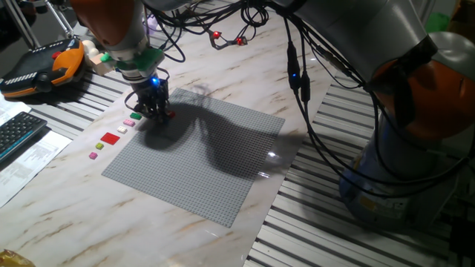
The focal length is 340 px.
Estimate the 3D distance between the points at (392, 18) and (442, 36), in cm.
8.0
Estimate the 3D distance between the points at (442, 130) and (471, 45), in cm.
13.9
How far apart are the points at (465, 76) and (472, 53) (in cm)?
4.9
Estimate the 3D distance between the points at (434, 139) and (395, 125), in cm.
5.6
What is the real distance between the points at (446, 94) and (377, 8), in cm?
14.9
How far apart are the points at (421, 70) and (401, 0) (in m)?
0.10
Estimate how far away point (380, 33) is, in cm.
47.5
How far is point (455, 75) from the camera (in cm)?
46.1
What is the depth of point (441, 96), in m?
0.46
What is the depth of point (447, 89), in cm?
46.1
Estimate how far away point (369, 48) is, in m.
0.49
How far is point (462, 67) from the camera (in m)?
0.47
